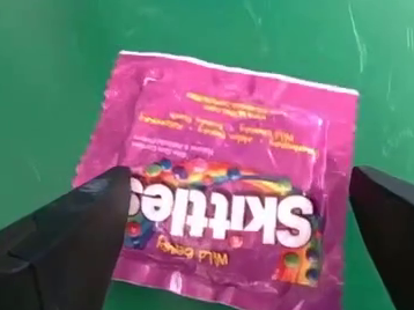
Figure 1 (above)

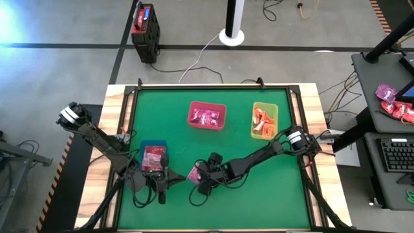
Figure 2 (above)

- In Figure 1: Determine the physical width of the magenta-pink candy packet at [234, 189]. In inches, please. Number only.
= 3.1
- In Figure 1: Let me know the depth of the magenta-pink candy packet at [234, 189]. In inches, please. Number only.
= 4.1
